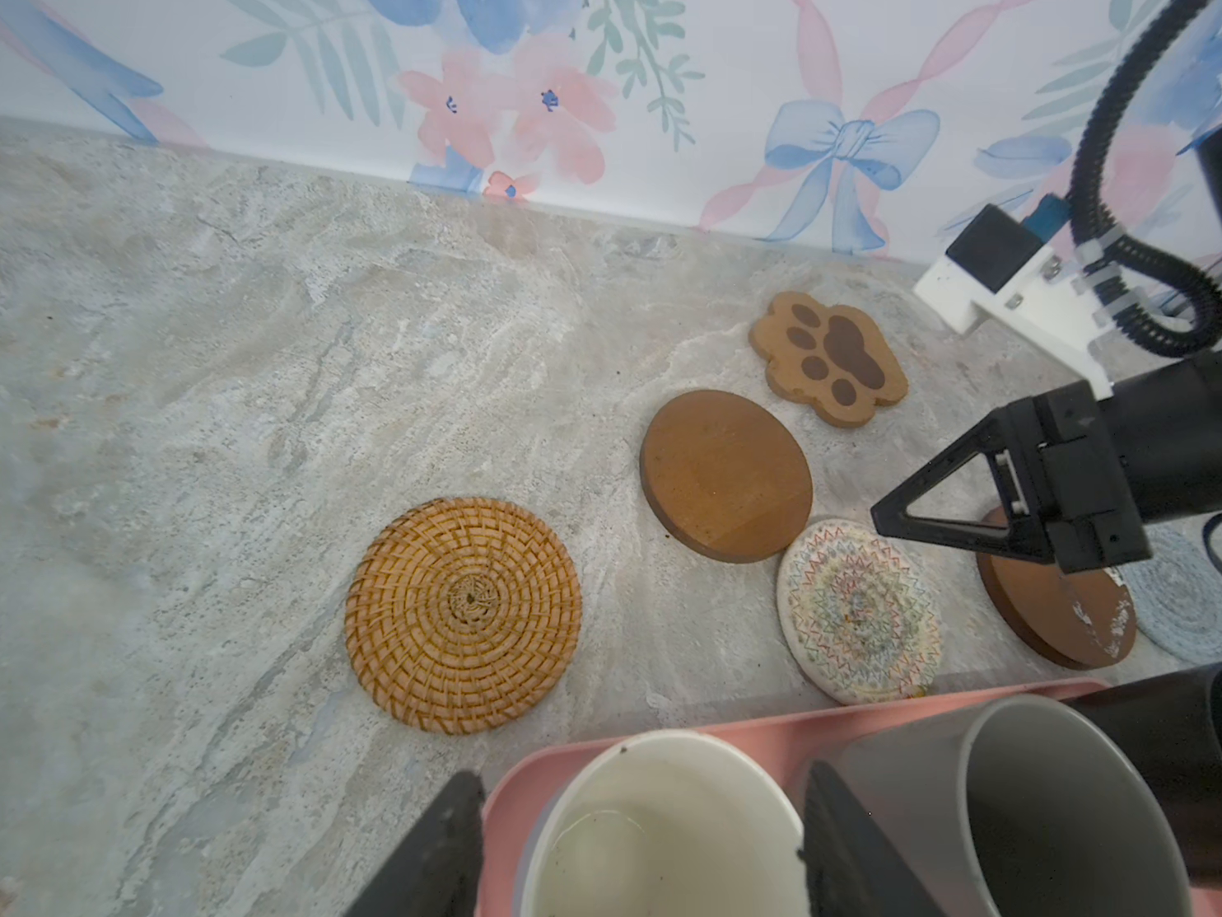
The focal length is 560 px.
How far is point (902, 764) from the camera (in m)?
0.195
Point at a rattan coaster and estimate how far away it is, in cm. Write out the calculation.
Location: (463, 606)
Endpoints: (464, 498), (464, 733)
Size in pixels = 733 − 498 = 235 px
Actual size ≈ 10.5 cm
Depth = focal length × actual size ÷ size in pixels = 560 × 10.5 ÷ 235 = 25.0 cm
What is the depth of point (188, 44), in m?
0.336
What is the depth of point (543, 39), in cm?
36.0
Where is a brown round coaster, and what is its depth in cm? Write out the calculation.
Location: (726, 476)
Endpoints: (658, 411), (790, 542)
Size in pixels = √((790 − 658)² + (542 − 411)²) = 186 px
Actual size ≈ 10.7 cm
Depth = focal length × actual size ÷ size in pixels = 560 × 10.7 ÷ 186 = 32.2 cm
